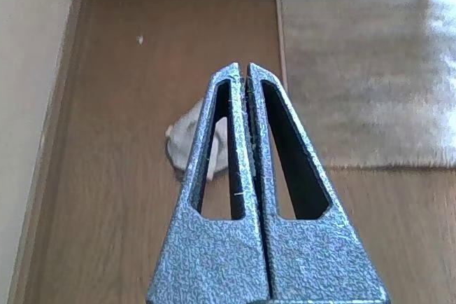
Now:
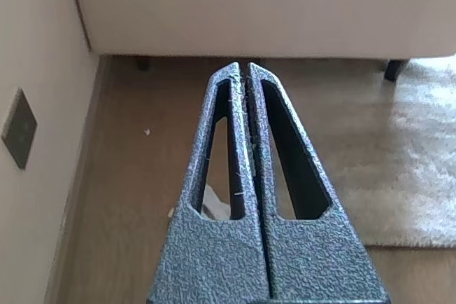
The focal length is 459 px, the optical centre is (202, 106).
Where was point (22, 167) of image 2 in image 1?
out of view
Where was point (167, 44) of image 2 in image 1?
out of view
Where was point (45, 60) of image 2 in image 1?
out of view
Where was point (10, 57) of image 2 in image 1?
out of view
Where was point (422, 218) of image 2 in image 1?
out of view
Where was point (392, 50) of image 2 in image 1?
out of view
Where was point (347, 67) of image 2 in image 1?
out of view
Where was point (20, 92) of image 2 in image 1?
out of view
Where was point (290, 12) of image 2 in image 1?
out of view
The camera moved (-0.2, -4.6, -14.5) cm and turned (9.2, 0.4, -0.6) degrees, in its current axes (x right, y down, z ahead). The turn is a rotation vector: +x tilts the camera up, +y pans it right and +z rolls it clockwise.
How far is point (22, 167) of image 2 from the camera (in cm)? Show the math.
Match in image 1: out of view, so can't triangulate
Estimated depth ≈ 64.0 cm
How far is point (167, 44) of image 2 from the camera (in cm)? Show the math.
Match in image 1: out of view, so can't triangulate
Estimated depth ≈ 100.0 cm
